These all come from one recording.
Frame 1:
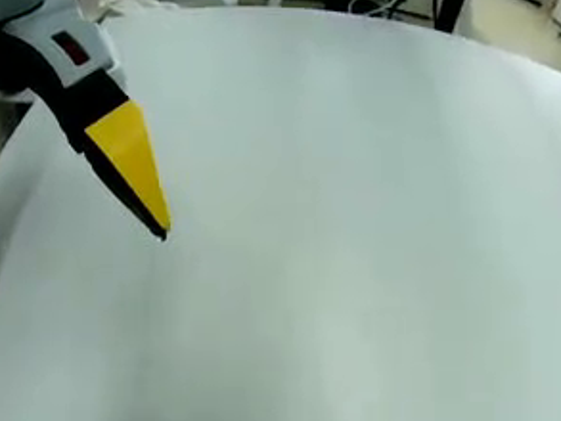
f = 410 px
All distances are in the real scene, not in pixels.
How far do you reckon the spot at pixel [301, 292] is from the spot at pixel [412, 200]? 0.112 m.
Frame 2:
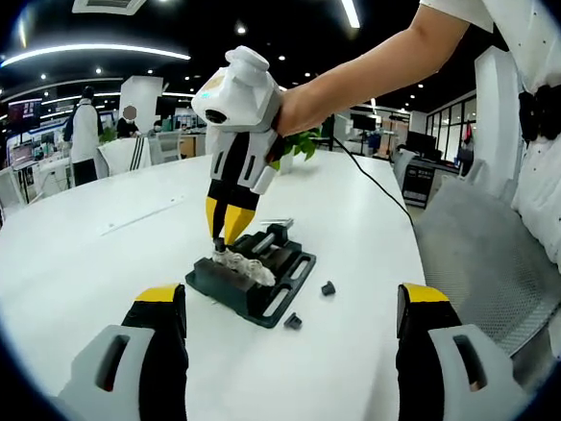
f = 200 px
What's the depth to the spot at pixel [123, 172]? 0.819 m.
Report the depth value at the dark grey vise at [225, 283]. 0.202 m.
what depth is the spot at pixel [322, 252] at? 0.342 m.
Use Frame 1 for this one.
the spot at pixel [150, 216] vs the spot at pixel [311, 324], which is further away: The spot at pixel [311, 324].
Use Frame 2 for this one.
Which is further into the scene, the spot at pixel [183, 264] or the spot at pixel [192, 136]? The spot at pixel [192, 136].
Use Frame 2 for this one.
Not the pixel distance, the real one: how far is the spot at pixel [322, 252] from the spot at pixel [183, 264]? 0.231 m.
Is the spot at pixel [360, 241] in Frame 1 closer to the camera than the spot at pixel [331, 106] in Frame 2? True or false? False.
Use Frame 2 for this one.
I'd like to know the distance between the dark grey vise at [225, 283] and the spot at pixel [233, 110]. 0.172 m.
